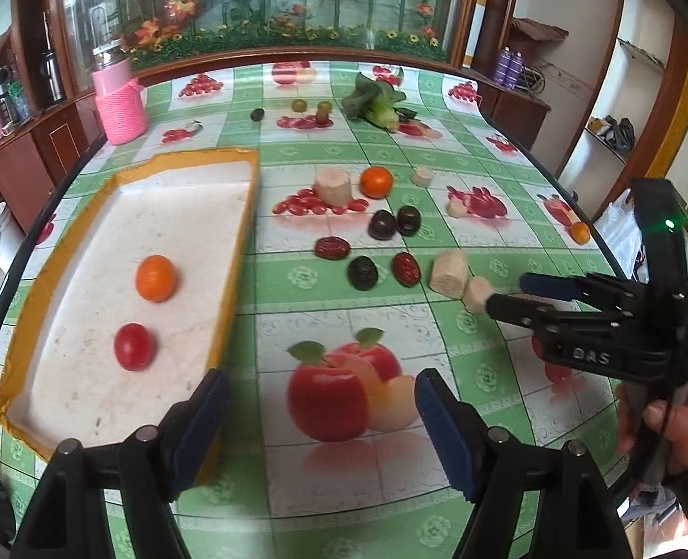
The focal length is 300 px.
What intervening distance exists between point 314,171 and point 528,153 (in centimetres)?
45.8

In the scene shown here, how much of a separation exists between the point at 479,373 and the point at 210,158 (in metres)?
0.317

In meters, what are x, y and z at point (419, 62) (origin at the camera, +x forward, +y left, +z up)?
(1.076, -0.363, 0.983)

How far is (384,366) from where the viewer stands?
198 mm

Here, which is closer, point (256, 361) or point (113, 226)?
point (256, 361)

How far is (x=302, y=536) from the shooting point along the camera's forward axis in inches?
4.88

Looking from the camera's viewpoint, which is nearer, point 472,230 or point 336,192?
point 336,192

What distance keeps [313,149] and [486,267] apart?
0.253 metres

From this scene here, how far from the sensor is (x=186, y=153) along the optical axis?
10.36 inches

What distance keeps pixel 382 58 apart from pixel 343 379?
1.338 m

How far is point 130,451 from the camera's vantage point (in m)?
0.056

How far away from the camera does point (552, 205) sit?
15.18 inches

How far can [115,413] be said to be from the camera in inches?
5.67

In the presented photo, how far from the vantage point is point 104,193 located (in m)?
0.245

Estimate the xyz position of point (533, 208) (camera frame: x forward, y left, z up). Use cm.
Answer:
(36.3, -27.4, 10.4)

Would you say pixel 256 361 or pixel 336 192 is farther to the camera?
pixel 336 192

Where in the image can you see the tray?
(233, 249)

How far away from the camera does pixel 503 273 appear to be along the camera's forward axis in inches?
10.70
